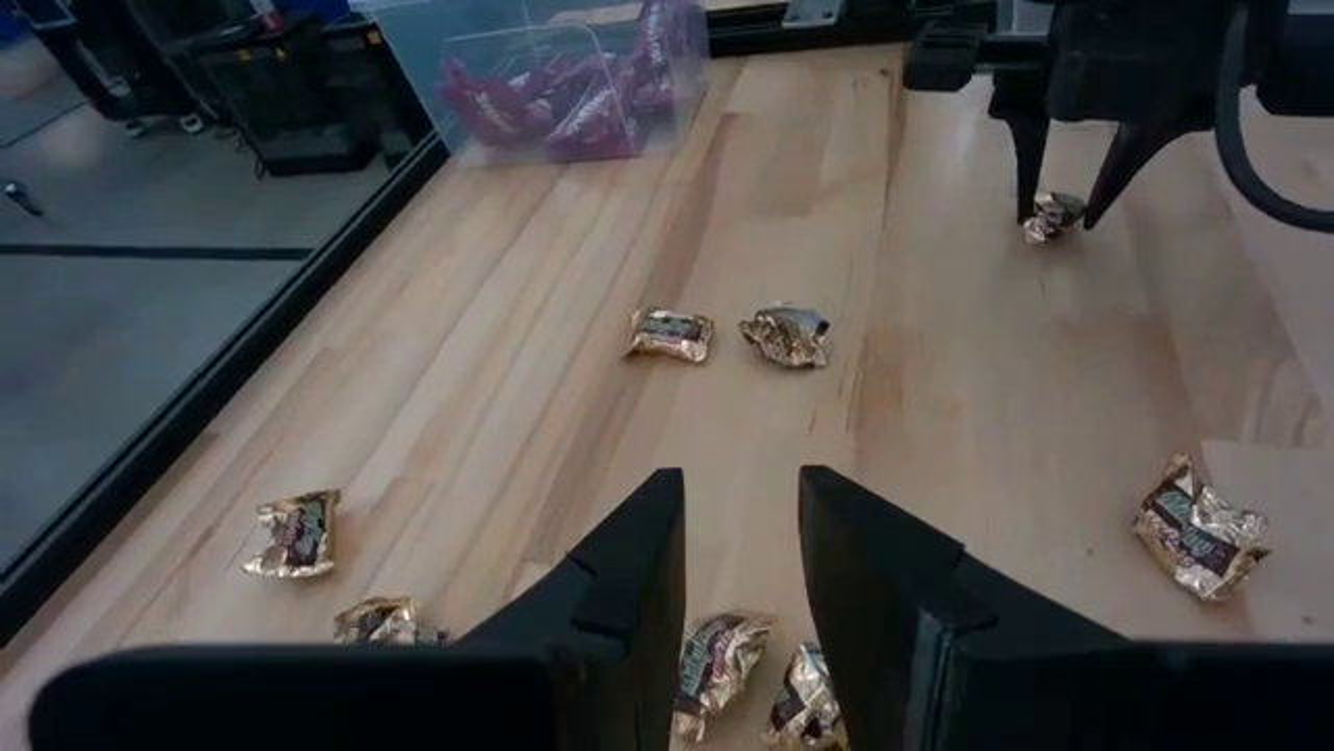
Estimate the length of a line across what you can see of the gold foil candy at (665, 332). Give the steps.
Actual size ≈ 4.4 cm
Opposite edges: (633, 327), (709, 340)
Apparent size = sqrt((709 - 633)^2 + (340 - 327)^2) = 77 px
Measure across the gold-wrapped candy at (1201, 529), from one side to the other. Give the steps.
Actual size ≈ 3.3 cm
Opposite edges: (1168, 573), (1223, 502)
Apparent size = sqrt((1223 - 1168)^2 + (573 - 502)^2) = 90 px
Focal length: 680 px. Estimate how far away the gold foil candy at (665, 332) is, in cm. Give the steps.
Depth = focal length * actual size / apparent size = 680 * 4.4 / 77 = 38.9 cm
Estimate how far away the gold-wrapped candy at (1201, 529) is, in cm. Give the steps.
Depth = focal length * actual size / apparent size = 680 * 3.3 / 90 = 24.9 cm
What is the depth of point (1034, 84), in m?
0.320
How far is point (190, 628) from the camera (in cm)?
31.3
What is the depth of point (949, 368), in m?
0.332
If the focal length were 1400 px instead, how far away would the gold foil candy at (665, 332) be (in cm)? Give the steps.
Depth = focal length * actual size / apparent size = 1400 * 4.4 / 77 = 80.0 cm
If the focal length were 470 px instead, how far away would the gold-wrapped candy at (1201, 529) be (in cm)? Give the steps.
Depth = focal length * actual size / apparent size = 470 * 3.3 / 90 = 17.2 cm
